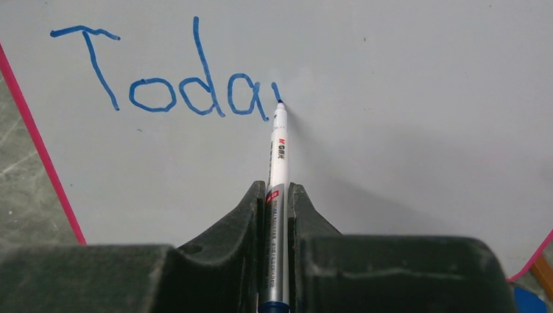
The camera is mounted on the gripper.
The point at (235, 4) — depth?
17.4 centimeters
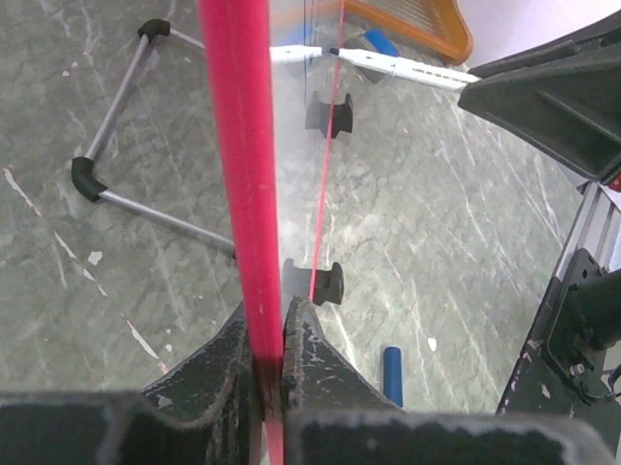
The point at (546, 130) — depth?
25.7 centimeters
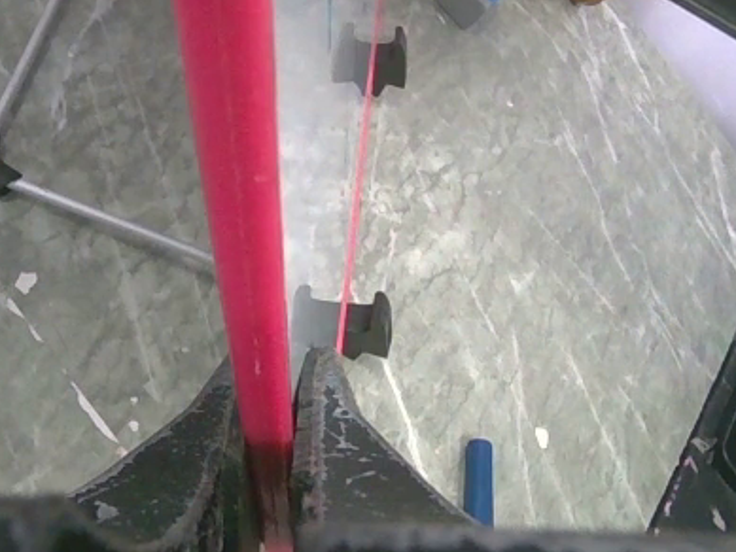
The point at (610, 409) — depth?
43.2 centimeters
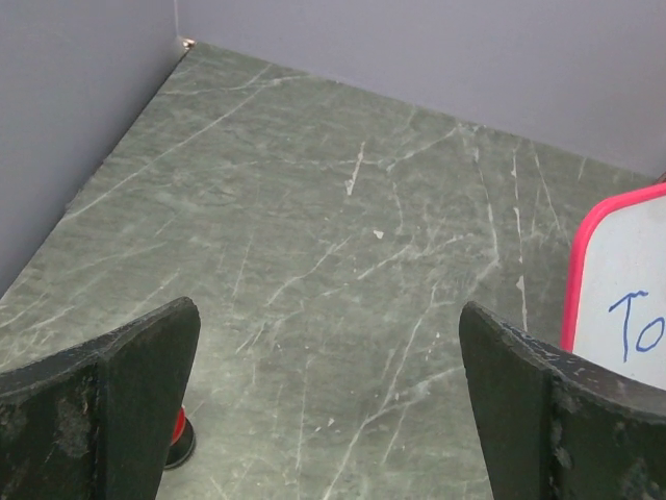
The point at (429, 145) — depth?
64.0 centimeters
